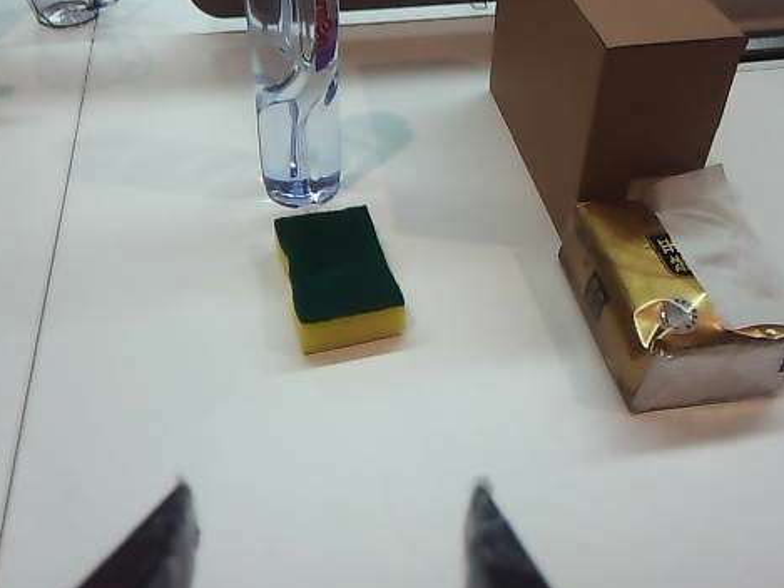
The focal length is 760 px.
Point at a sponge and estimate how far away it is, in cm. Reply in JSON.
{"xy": [346, 293], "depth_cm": 49.2}
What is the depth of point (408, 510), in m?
0.410
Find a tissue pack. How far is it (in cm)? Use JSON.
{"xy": [669, 351], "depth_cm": 43.2}
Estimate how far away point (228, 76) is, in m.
0.746
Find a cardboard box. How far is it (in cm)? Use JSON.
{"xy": [614, 57], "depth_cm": 46.1}
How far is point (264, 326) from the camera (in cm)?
50.5
